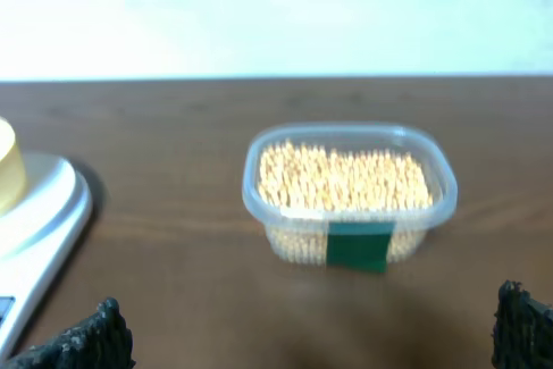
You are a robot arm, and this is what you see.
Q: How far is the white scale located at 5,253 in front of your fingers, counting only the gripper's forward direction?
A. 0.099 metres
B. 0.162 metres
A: B
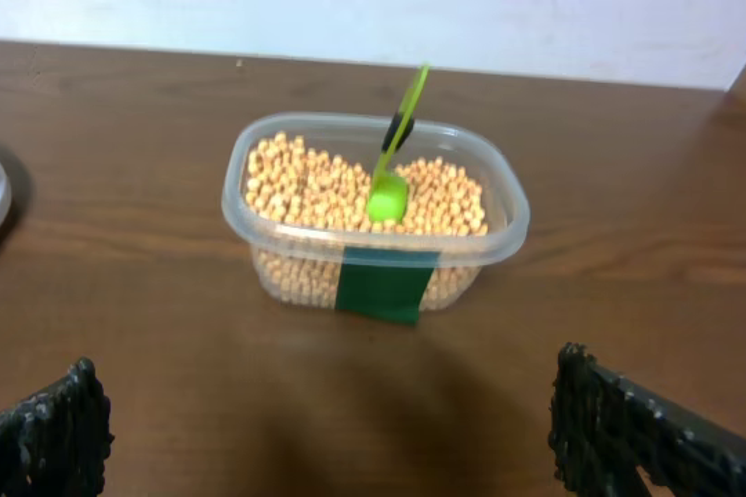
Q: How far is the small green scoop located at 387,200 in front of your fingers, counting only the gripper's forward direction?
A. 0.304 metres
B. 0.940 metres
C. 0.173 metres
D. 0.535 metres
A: C
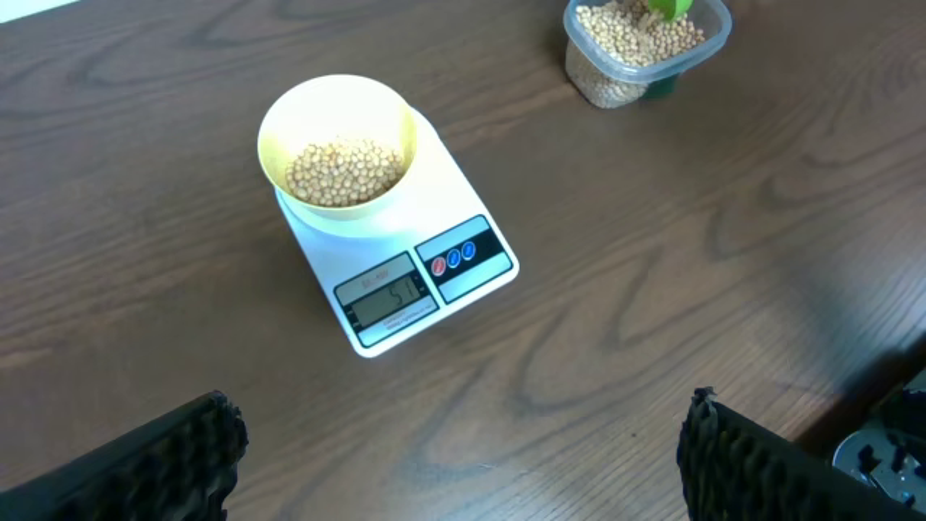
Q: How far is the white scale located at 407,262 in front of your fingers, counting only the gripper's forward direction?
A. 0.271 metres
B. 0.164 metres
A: A
